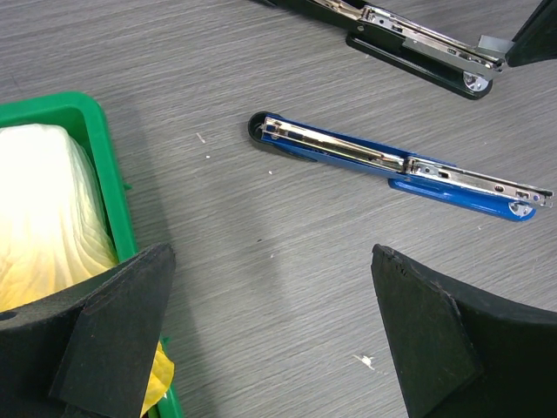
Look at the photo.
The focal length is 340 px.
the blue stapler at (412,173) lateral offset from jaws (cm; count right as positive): 11.9
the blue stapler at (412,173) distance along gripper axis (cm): 12.9
